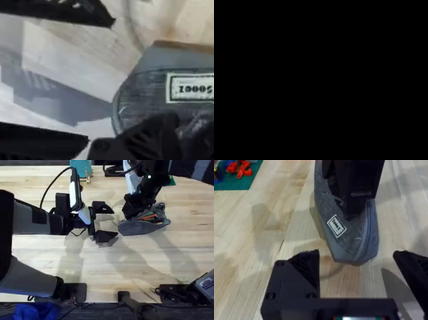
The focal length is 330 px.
Question: At what distance from the camera does the point at [71, 40] appear? Measure in centimeters. Format: JSON
Answer: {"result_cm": 27.7}

Question: How far is the point at [12, 5] from where the picture was taken? Measure in centimeters. Format: JSON
Answer: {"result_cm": 17.7}

Question: Checking: how far is the white label located at [191, 88] from my camera right now? Measure in centimeters. Format: JSON
Answer: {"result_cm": 21.1}

Question: Depth reading at the point at [103, 102]? Measure in centimeters. Format: JSON
Answer: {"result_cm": 29.5}

Question: Depth comparison between the point at [20, 42] and the point at [181, 69]: which is farther? Format: JSON
Answer: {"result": "point at [20, 42]"}

